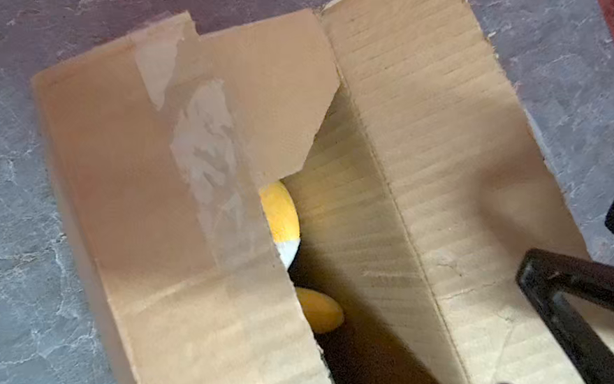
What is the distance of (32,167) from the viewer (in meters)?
0.30

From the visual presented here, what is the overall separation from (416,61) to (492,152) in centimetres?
5.0

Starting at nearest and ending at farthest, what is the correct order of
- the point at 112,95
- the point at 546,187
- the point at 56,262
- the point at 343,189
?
1. the point at 112,95
2. the point at 546,187
3. the point at 343,189
4. the point at 56,262

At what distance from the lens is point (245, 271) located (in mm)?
180

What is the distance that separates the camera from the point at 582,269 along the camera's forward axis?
6.52 inches

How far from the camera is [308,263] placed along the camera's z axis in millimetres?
320

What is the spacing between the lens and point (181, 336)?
0.17 metres

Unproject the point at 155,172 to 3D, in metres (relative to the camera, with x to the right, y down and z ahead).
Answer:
(-0.058, -0.007, 0.174)

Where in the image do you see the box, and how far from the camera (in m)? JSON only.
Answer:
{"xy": [203, 311], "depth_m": 0.174}

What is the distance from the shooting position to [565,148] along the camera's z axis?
0.54m

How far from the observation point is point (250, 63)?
199 mm

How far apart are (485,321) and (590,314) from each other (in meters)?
0.04

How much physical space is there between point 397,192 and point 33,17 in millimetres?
282

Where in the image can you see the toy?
[280,213]

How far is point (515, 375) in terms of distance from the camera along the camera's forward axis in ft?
0.73

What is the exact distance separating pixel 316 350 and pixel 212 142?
0.268 ft

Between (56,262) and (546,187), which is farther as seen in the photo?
(56,262)

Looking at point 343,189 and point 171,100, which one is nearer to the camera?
point 171,100

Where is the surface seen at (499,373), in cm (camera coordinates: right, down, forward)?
(8.1, 7.2, 22.4)
